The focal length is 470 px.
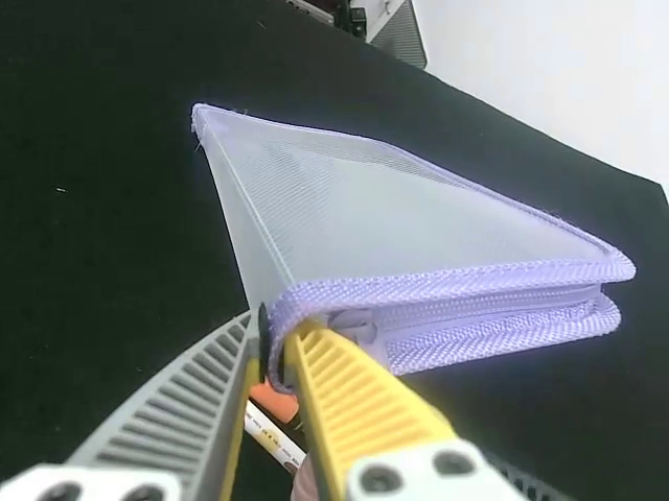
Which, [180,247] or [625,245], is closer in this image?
[180,247]

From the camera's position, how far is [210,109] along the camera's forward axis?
29.6 centimetres

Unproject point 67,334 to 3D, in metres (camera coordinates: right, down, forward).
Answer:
(-0.112, 0.040, 0.210)

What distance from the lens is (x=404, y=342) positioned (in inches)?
5.81

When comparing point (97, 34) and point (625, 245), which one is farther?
point (625, 245)

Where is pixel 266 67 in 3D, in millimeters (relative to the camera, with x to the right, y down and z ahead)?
(-42, -131, 353)

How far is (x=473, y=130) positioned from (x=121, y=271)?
35.2 centimetres

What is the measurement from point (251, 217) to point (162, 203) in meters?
0.103

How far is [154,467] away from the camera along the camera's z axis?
0.077 meters

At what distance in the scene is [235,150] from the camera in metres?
0.234

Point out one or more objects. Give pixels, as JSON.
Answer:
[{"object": "pouch", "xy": [419, 219]}]

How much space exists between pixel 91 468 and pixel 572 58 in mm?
922

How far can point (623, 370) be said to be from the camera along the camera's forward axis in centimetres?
40.5

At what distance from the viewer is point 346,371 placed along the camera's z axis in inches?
4.15

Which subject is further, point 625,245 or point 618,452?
point 625,245

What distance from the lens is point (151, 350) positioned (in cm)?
22.5

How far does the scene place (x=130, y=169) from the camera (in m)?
0.261

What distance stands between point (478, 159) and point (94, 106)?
323 mm
